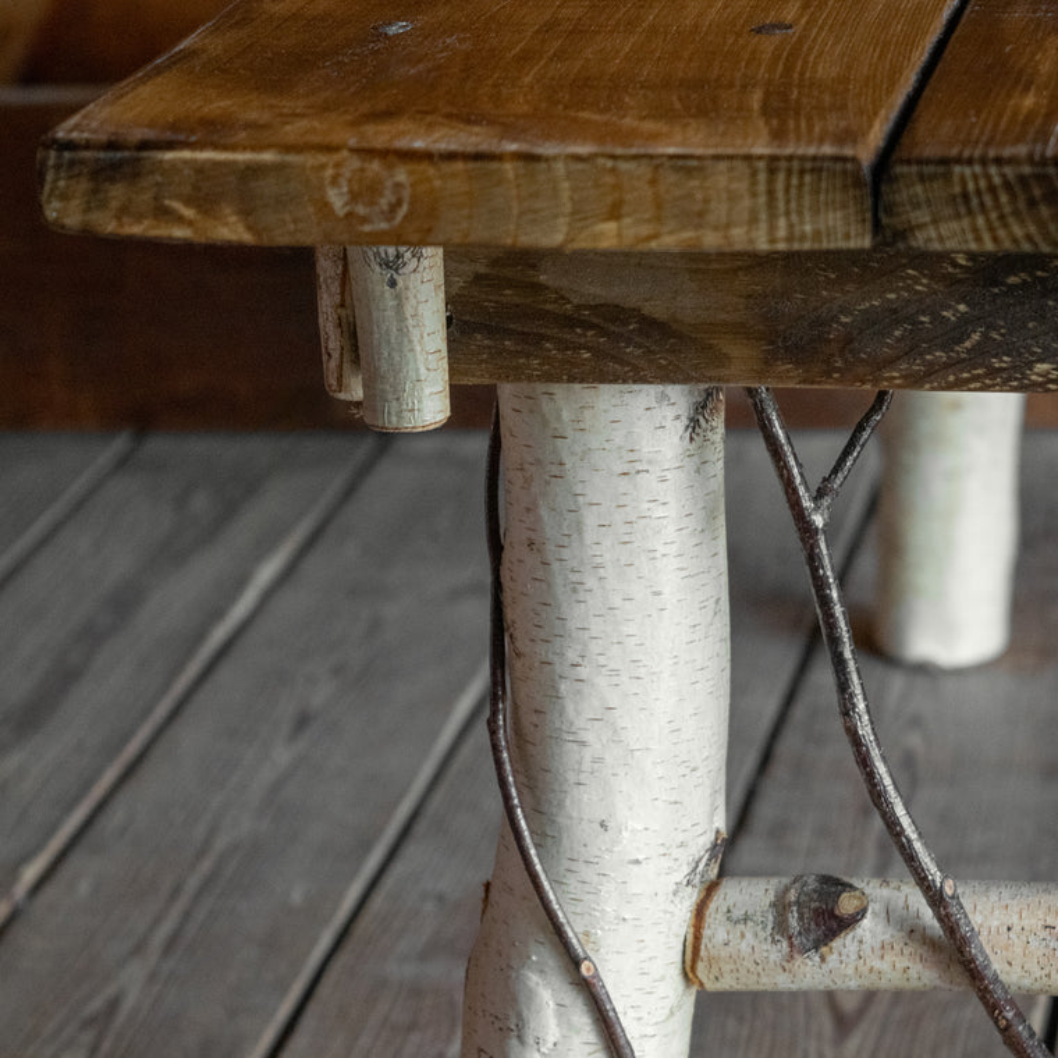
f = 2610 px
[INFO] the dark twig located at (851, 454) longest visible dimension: 0.062 metres
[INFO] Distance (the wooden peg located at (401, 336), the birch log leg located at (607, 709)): 0.225 metres
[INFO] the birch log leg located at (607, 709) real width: 0.095 metres
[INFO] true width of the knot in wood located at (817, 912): 0.034 metres
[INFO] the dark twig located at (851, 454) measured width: 0.008 metres
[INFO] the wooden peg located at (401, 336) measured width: 0.035 metres
